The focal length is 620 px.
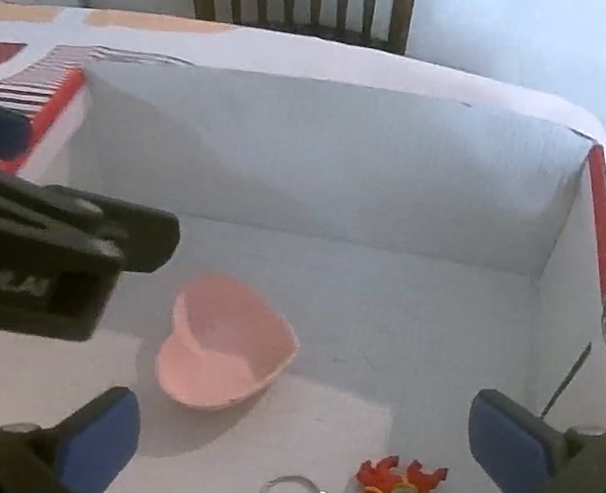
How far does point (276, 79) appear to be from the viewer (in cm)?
30.5

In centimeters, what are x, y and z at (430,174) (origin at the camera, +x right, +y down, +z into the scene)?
(6.7, -3.8, 32.1)

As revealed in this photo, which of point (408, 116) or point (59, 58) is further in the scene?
point (59, 58)

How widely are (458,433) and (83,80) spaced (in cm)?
27.4

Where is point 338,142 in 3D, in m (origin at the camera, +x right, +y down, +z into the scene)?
(0.019, -0.055, 0.322)

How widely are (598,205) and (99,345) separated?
0.26 metres

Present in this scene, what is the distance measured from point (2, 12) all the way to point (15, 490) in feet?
2.21

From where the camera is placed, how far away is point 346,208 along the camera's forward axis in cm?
35.0

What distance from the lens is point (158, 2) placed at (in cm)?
128.4

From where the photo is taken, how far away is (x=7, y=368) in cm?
30.8

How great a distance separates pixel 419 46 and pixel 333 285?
97.9cm

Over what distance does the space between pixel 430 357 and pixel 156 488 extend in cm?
15.6

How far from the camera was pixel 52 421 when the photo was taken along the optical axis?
0.29 metres

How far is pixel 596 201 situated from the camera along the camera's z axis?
0.26 metres

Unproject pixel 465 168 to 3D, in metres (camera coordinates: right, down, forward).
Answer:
(0.084, -0.041, 0.312)

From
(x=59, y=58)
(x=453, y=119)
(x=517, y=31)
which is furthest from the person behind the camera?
(x=517, y=31)

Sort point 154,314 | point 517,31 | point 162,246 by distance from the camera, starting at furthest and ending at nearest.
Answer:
1. point 517,31
2. point 154,314
3. point 162,246

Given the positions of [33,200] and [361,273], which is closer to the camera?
[33,200]

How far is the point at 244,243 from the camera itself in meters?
0.37

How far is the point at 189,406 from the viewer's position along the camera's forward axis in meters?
0.28

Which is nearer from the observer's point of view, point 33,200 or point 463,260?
point 33,200

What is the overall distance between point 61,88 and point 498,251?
0.26m

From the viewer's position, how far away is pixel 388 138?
1.026 feet
